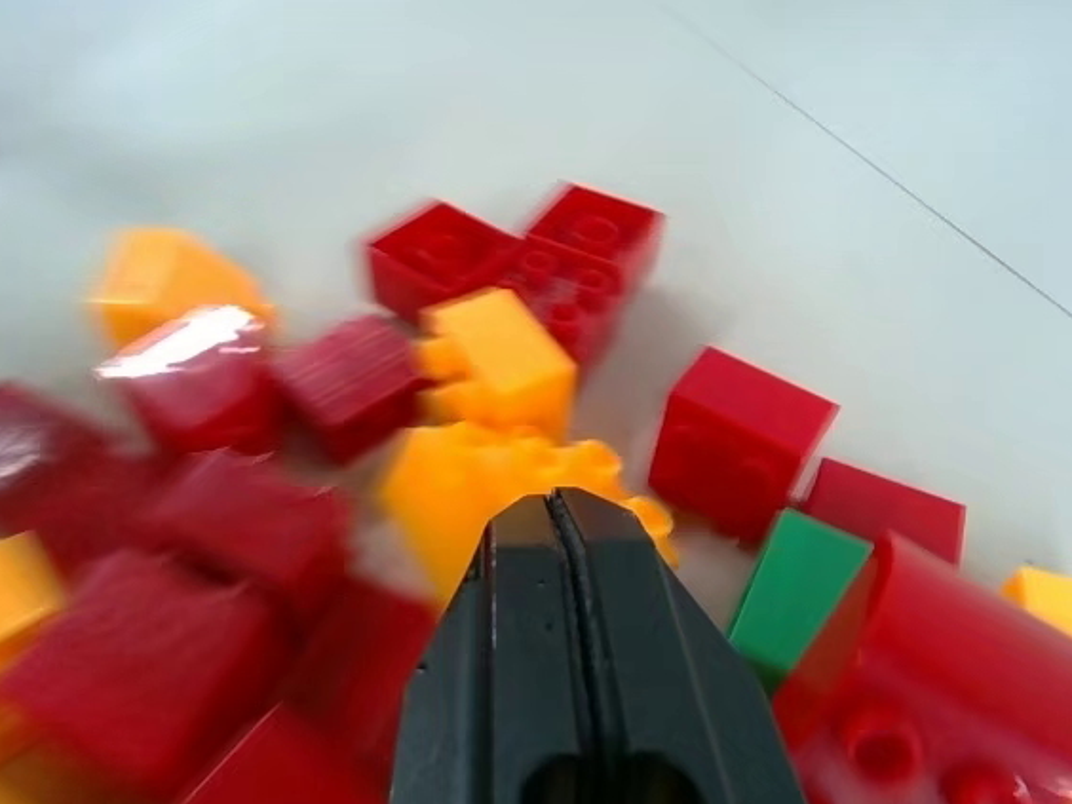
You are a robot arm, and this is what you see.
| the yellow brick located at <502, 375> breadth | 3.4 cm |
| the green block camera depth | 12.9 cm |
